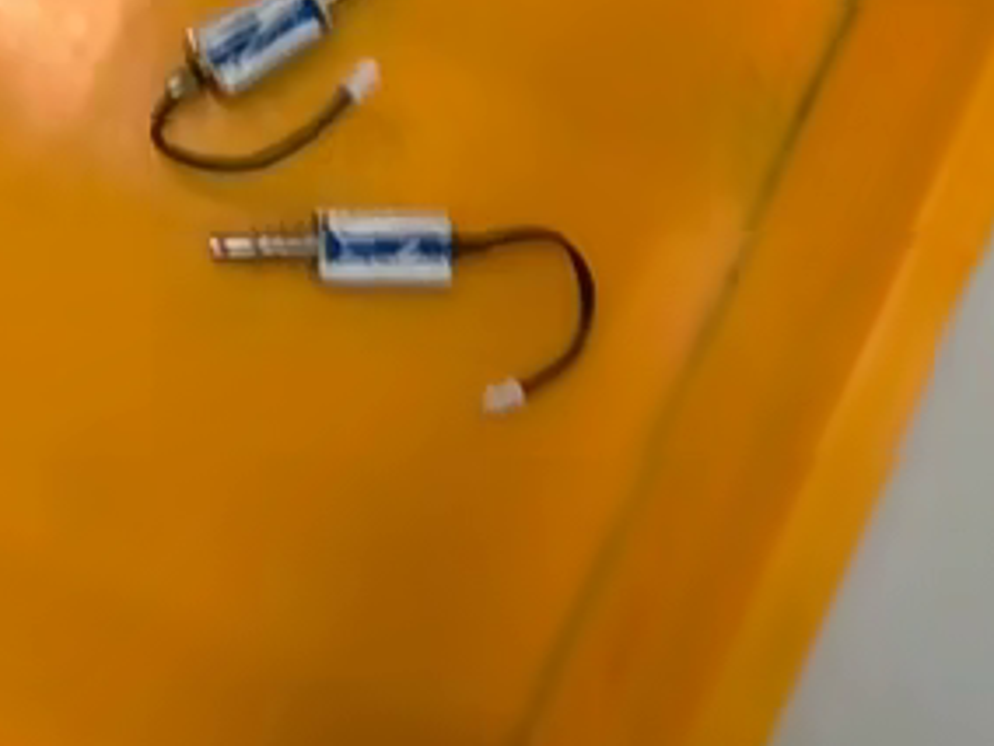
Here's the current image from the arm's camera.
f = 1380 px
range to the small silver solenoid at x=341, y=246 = 11.8 in
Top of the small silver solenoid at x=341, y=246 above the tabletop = 0.7 in
